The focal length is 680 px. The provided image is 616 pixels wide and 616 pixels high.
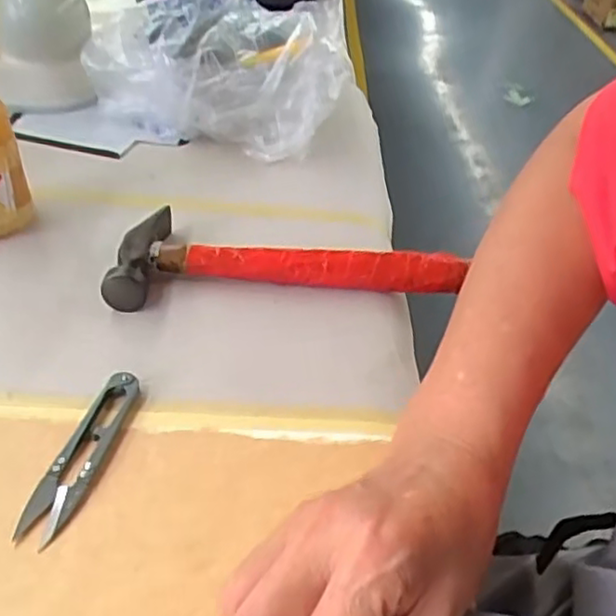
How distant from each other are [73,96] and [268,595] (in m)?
0.53

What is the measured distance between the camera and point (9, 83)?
621 mm

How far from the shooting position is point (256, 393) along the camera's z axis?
38.5cm

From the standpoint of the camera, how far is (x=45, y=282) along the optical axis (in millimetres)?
456

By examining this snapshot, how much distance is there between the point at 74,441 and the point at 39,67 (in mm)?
415

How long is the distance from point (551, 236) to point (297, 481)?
0.593 ft

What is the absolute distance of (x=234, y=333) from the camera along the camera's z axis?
420 mm

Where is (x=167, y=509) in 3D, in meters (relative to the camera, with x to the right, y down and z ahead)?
(-0.067, 0.096, 0.325)

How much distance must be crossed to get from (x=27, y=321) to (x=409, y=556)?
0.30 m

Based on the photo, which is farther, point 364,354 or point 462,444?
point 364,354

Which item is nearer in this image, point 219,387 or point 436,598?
point 436,598

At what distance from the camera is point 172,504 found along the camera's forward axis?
327mm

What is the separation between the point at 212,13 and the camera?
0.64 m

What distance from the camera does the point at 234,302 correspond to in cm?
44.6

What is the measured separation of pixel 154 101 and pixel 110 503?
1.287 ft

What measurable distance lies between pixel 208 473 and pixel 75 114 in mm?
420

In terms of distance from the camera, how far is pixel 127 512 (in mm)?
322

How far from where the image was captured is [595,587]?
12.26 inches

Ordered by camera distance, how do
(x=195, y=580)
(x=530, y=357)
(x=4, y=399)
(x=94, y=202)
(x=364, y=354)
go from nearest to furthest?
(x=195, y=580), (x=530, y=357), (x=4, y=399), (x=364, y=354), (x=94, y=202)

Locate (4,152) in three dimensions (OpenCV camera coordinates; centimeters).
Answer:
(-20.4, -10.4, 45.0)

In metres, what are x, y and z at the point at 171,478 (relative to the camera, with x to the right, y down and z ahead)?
(-0.068, 0.085, 0.337)

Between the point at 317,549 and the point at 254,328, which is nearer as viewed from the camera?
the point at 317,549

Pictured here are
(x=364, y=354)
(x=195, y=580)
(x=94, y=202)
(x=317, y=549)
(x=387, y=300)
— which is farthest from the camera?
(x=94, y=202)
